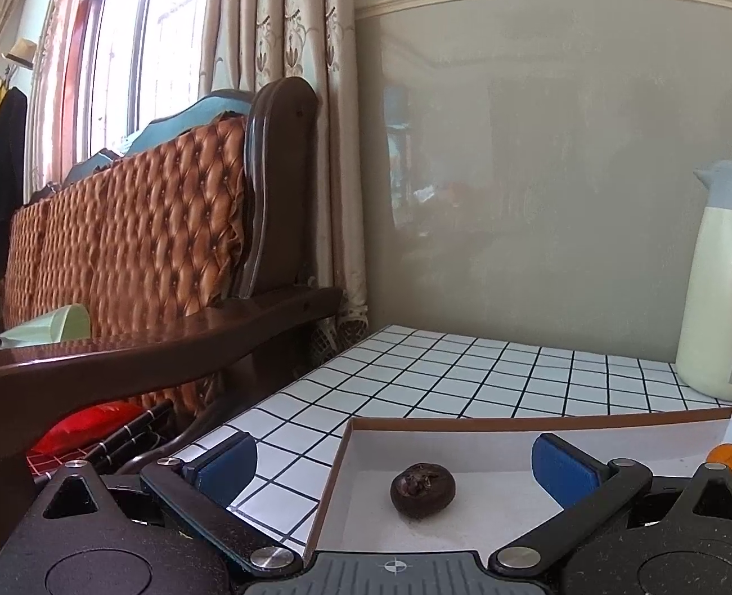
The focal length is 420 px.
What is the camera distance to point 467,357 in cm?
52.2

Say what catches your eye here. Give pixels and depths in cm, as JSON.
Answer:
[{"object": "dark fruit", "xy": [423, 491], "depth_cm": 23.9}]

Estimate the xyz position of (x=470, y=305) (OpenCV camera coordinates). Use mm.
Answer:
(159, 12, 632)

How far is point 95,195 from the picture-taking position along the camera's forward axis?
0.84 m

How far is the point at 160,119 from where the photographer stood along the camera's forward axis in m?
0.77

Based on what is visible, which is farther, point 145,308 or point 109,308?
point 109,308

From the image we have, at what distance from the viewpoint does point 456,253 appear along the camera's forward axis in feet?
2.06

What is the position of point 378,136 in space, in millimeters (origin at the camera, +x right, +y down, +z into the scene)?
(17, -263, 655)

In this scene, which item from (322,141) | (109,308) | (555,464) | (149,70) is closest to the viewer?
(555,464)

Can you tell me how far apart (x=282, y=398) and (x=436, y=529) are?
235 mm

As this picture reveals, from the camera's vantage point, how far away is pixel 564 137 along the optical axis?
1.686 feet

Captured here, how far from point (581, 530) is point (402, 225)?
0.62 m

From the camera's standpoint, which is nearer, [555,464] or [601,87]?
[555,464]

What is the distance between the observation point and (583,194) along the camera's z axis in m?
0.52

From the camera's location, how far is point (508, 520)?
0.753 feet

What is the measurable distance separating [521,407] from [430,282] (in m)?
0.31

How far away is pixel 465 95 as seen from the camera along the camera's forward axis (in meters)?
0.57

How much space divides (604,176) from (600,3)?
10.95 inches
